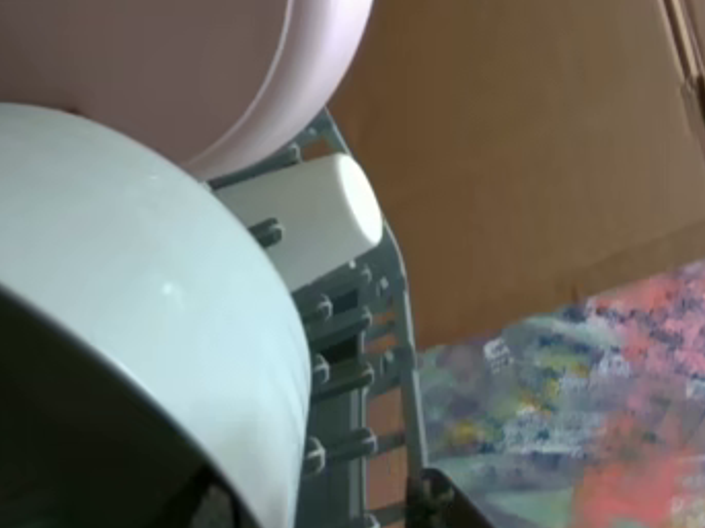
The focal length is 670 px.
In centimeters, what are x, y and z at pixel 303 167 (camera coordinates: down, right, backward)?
(-5.4, -2.8, -37.5)

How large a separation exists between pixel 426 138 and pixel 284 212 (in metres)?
0.475

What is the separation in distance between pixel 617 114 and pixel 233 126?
27.19 inches

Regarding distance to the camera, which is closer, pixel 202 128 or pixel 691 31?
pixel 202 128

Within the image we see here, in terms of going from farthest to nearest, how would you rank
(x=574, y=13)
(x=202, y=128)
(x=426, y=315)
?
1. (x=426, y=315)
2. (x=574, y=13)
3. (x=202, y=128)

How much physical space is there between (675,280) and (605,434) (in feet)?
0.816

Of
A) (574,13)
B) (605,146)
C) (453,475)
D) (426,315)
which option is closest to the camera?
(574,13)

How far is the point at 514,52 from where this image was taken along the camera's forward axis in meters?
0.757

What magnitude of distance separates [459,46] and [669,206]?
319 mm

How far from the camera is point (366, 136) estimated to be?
0.811 m

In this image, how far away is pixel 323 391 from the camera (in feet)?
1.248

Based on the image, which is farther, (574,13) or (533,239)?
(533,239)

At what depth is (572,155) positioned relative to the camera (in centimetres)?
79.8

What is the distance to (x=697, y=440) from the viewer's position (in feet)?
3.141

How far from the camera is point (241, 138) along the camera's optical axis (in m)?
0.192

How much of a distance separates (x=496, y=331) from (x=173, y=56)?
787mm

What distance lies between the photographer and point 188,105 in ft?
0.618

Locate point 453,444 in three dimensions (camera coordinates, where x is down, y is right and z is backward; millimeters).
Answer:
(265, 146, -988)

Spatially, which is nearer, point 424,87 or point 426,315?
point 424,87

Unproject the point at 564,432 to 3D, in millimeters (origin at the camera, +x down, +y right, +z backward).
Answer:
(241, 302, -969)

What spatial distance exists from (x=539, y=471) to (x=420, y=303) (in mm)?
331

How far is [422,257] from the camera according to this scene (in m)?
0.868

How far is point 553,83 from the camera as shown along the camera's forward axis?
2.518 feet
